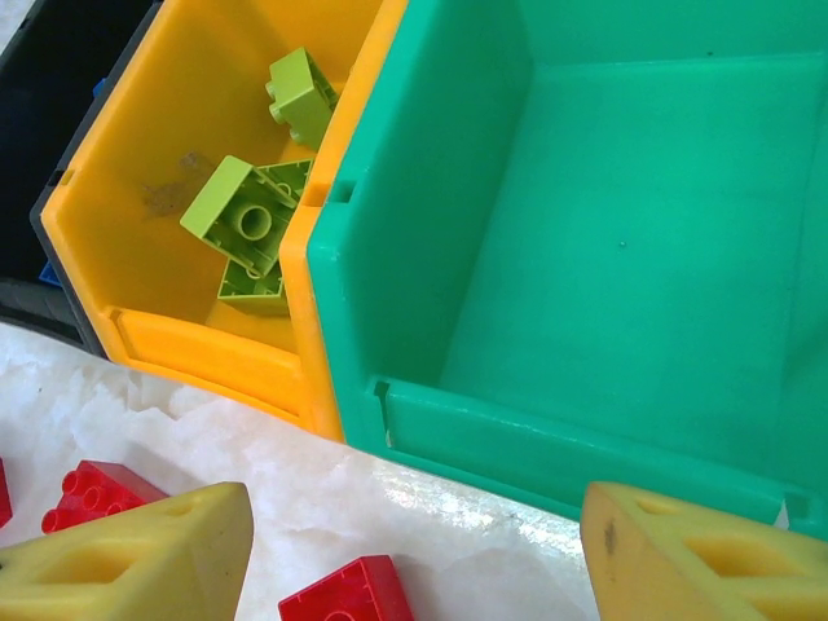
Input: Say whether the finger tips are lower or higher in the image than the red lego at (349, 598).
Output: higher
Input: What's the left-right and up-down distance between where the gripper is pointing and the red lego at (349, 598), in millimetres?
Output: left: 19, down: 65
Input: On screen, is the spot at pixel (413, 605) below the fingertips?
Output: yes
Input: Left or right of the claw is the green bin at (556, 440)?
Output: right
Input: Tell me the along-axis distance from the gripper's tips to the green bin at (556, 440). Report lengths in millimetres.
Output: 25
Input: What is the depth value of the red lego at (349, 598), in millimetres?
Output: 147
